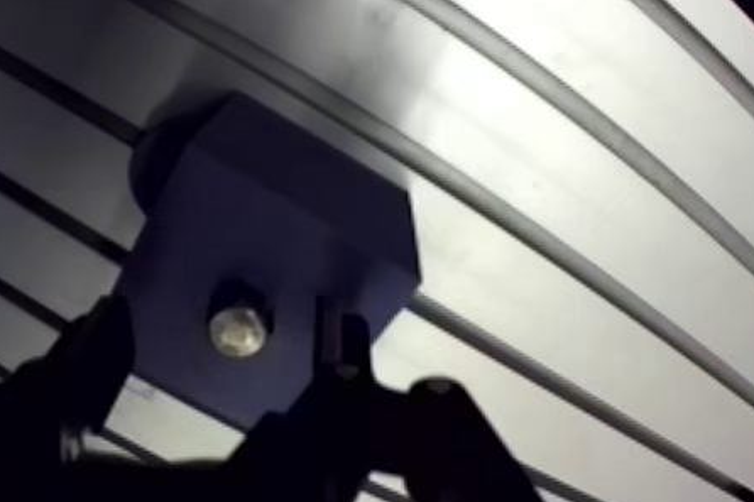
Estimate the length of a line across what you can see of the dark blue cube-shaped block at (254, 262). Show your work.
Real span ≈ 9.8 cm
Opposite edges: (177, 395), (324, 144)
Span in pixels = √((324 - 177)² + (395 - 144)²) = 291 px
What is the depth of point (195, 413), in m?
0.295
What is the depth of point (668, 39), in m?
0.207
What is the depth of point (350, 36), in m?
0.217
